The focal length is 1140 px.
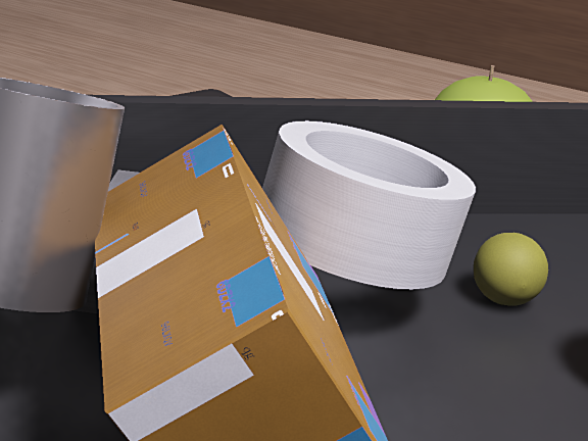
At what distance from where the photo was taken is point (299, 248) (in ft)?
1.794

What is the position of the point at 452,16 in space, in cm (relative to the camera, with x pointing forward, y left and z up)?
(110.1, -15.3, 19.6)

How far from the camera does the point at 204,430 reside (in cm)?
38.0

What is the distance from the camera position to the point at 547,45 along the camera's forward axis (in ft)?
3.498

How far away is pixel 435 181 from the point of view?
60.1 centimetres

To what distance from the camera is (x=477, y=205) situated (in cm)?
73.5

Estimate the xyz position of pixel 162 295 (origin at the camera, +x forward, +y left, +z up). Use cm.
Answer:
(41.4, 4.8, -2.7)

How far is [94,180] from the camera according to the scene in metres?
0.467

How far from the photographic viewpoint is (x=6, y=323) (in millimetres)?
565

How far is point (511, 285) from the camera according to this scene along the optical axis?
606mm

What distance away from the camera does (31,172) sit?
44.9cm
